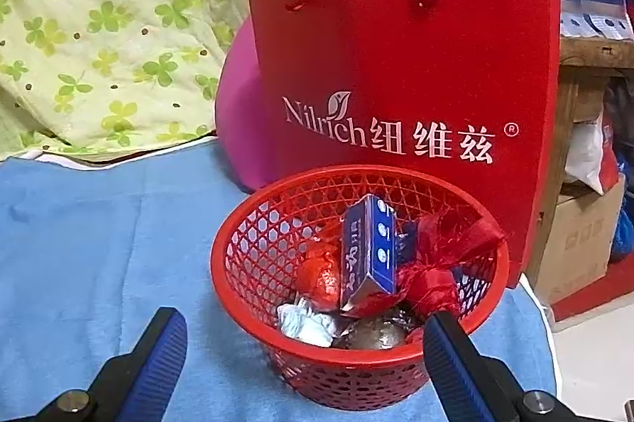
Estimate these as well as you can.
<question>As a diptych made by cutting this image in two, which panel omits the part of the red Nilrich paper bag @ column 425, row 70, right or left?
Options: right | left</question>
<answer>left</answer>
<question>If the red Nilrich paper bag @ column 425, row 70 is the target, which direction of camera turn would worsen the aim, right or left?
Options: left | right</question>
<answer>left</answer>
